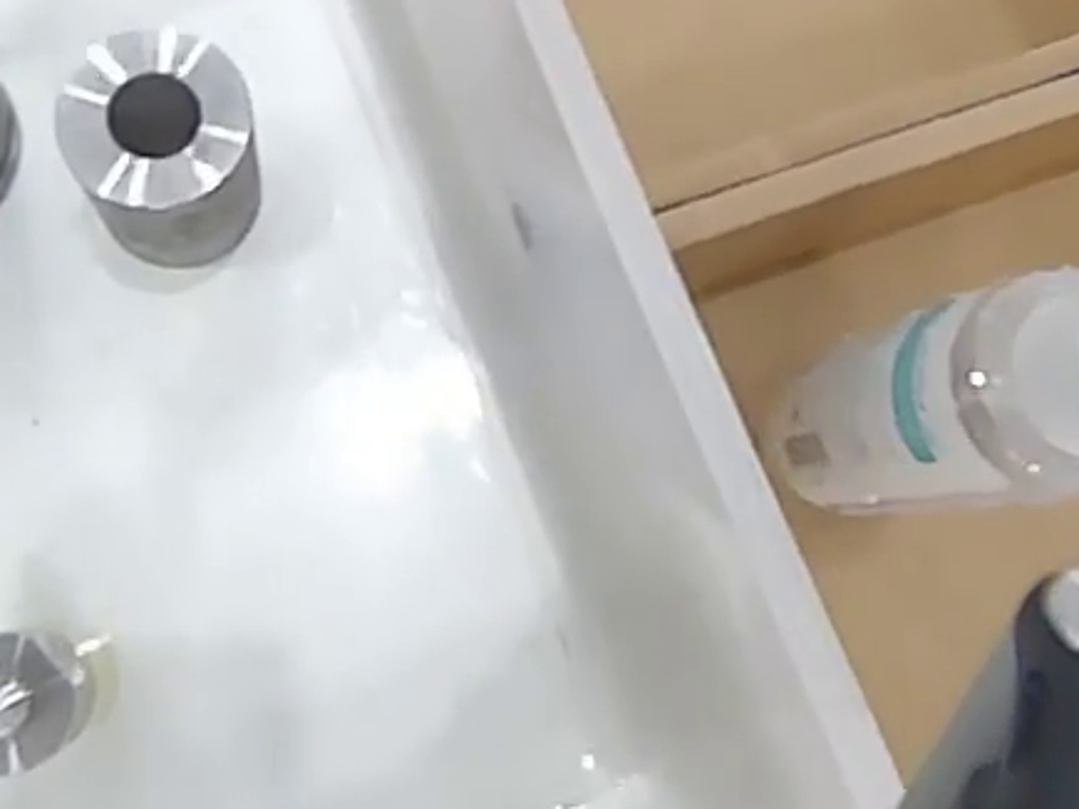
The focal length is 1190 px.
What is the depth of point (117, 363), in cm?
27.0
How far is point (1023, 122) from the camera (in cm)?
23.8
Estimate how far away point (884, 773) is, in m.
0.176
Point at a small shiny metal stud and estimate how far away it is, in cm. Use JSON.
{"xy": [13, 688], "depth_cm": 20.6}
